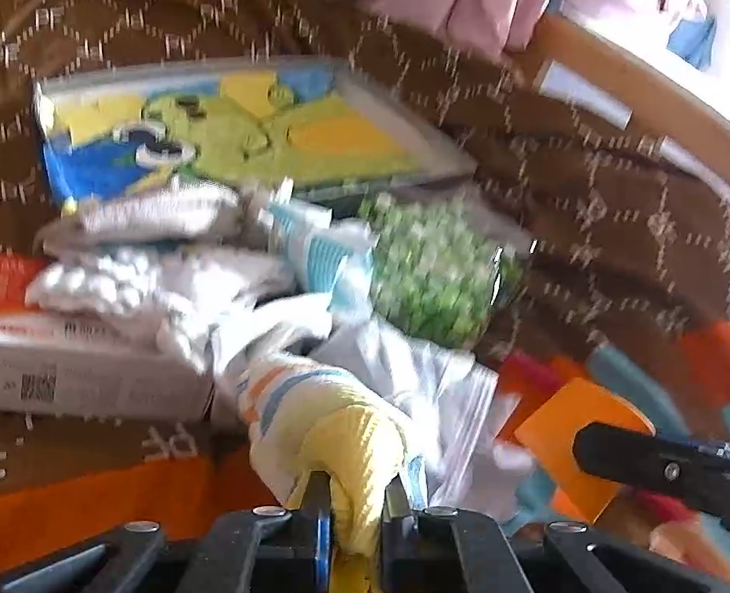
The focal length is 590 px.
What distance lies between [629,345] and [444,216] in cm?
18.5

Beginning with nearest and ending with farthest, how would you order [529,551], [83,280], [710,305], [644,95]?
[529,551], [83,280], [710,305], [644,95]

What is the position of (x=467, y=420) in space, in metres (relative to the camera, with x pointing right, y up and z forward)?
(0.051, -0.061, 0.285)

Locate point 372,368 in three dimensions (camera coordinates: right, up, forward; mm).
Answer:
(3, -33, 265)

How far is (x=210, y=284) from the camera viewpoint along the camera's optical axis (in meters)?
0.28

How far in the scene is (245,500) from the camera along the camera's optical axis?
27.6 centimetres

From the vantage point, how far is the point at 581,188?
1.805ft

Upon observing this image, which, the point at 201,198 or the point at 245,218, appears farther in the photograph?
the point at 245,218

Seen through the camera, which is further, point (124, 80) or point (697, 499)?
point (124, 80)

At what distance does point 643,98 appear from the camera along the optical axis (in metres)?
0.64

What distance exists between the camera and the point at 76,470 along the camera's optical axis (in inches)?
9.41

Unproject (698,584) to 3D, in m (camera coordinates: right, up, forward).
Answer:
(0.049, -0.041, 0.068)

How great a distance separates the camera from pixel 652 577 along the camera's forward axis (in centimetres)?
7.4

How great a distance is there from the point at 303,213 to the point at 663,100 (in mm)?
521

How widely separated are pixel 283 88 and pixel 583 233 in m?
0.36

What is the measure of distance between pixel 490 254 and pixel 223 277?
0.745 ft

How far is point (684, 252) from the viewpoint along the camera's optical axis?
0.49 m

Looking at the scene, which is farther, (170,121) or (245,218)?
(170,121)

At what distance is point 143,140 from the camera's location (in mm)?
505

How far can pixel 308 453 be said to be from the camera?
0.14 meters

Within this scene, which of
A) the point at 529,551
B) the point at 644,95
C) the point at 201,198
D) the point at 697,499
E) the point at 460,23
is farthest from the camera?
the point at 460,23

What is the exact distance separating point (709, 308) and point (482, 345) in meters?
0.21

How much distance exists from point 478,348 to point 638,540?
0.19 meters
